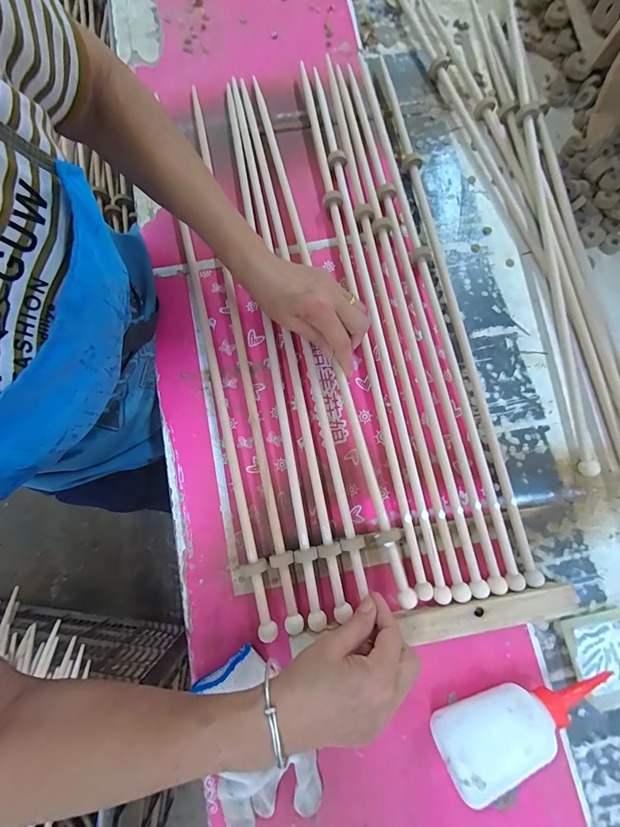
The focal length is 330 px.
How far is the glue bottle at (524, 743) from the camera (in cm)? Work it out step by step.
Edge pixels: (439, 754), (611, 674)
Actual span ≈ 17.6 cm
Span in the image = √((611 − 439)² + (754 − 674)²) = 190 px
Depth = focal length × actual span / span in the image = 330 × 17.6 / 190 = 30.6 cm
